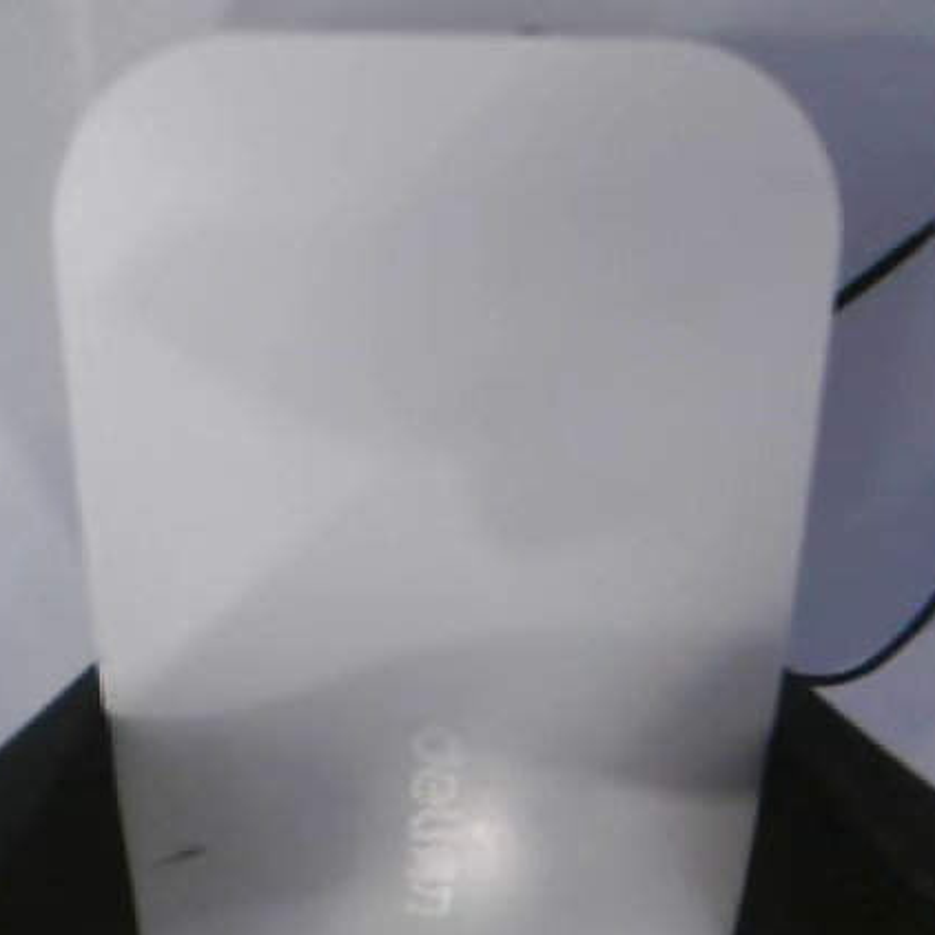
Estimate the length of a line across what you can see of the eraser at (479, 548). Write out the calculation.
Physical size ≈ 6.0 cm
Endpoints: (85, 548), (800, 548)
Size in the image = 800 - 85 = 715 px
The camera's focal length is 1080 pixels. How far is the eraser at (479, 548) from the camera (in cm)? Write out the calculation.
Depth = focal length × physical size / size in the image = 1080 × 6.0 / 715 = 9.1 cm
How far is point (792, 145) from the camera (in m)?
0.080
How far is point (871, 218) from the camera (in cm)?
10.3
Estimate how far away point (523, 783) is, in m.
0.098
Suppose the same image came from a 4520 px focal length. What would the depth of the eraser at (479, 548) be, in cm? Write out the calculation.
Depth = focal length × physical size / size in the image = 4520 × 6.0 / 715 = 37.9 cm
